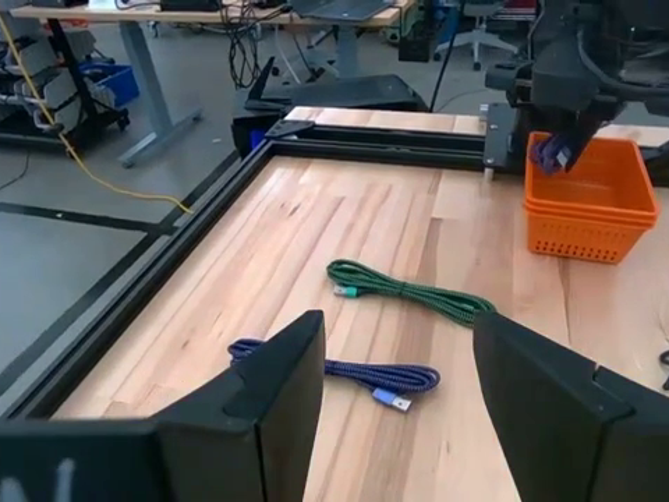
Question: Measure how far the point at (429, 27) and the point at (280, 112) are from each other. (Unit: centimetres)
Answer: 129 centimetres

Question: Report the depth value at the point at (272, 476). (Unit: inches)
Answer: 3 inches

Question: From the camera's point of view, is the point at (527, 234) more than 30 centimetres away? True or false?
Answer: true

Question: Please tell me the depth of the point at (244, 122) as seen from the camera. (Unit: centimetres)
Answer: 128 centimetres

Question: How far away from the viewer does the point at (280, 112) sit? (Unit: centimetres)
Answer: 126 centimetres

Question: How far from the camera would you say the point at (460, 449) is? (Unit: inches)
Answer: 12 inches

